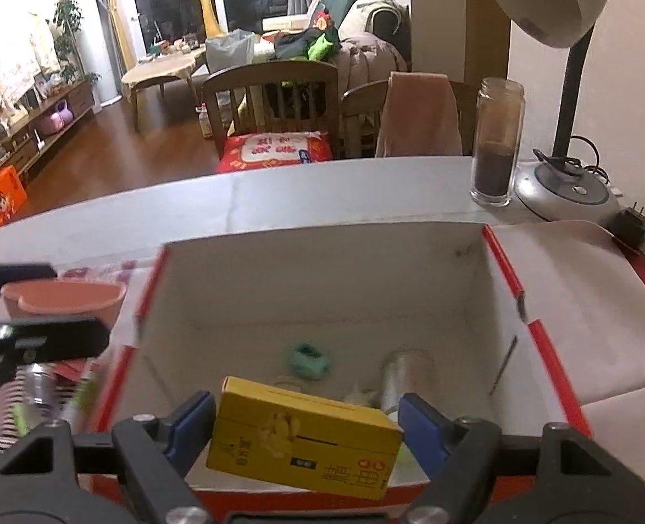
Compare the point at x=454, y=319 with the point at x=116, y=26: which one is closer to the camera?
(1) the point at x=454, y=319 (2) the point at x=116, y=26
1
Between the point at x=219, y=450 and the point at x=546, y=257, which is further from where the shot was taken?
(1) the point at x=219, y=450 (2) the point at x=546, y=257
2
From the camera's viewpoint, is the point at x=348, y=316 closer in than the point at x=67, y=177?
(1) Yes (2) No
1
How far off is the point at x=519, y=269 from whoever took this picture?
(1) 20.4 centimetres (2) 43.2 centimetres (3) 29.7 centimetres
2
